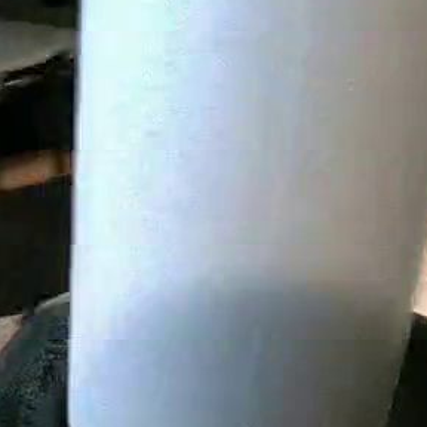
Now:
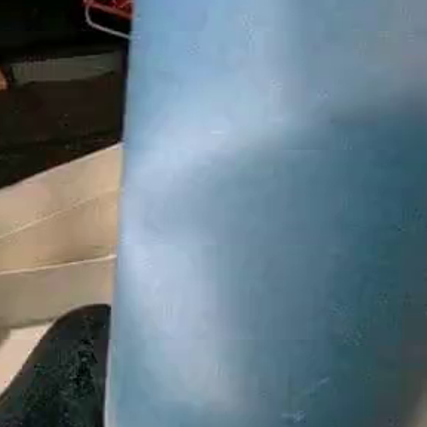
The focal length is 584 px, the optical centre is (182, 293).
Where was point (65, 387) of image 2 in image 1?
on the gripper
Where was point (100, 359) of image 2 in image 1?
on the gripper
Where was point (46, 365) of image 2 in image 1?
on the gripper
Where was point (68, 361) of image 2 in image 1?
on the gripper
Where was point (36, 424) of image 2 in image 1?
on the gripper
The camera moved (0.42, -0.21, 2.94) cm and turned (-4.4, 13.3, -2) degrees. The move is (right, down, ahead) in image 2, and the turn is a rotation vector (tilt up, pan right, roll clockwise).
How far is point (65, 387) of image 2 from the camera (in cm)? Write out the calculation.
In image 1: it moves with the camera, so can't triangulate
Depth ≈ 7.6 cm
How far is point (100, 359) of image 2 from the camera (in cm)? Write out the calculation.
In image 1: it moves with the camera, so can't triangulate
Depth ≈ 8.2 cm
